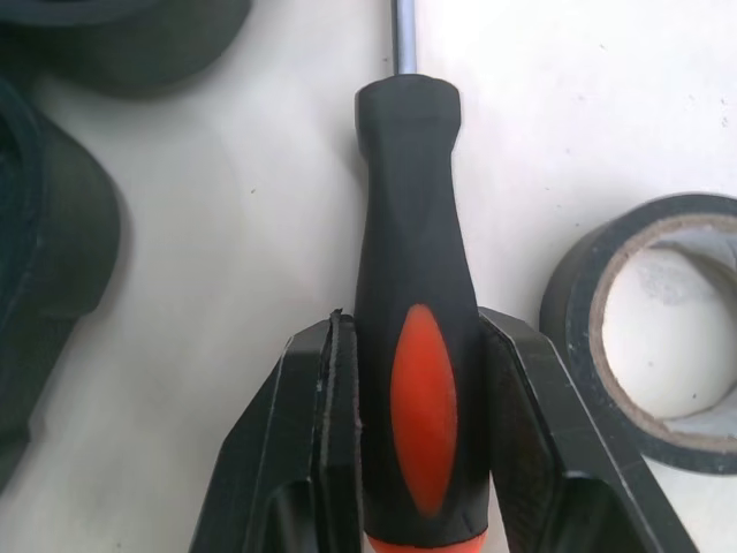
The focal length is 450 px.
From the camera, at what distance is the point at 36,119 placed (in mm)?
76

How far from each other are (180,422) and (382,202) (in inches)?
2.47

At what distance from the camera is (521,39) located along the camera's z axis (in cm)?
10.7

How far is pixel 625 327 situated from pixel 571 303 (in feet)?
0.076

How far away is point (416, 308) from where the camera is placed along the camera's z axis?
80 mm

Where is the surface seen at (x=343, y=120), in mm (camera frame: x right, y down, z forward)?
(-5, -35, 101)

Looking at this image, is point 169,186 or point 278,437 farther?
point 169,186

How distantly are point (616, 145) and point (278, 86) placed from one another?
3.14 inches

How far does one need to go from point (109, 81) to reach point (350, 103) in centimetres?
5.5

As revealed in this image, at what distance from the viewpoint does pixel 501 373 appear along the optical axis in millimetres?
74

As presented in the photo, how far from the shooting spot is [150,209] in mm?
102

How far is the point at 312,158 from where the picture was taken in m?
0.101

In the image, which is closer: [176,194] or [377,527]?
[377,527]

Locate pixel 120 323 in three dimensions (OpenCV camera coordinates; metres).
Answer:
(-0.054, 0.010, 0.099)

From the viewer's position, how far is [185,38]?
92mm

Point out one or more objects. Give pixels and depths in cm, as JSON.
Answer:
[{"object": "loose screwdriver", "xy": [413, 381], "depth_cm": 7.7}]

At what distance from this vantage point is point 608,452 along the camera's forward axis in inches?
2.27

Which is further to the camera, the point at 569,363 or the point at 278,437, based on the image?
the point at 569,363
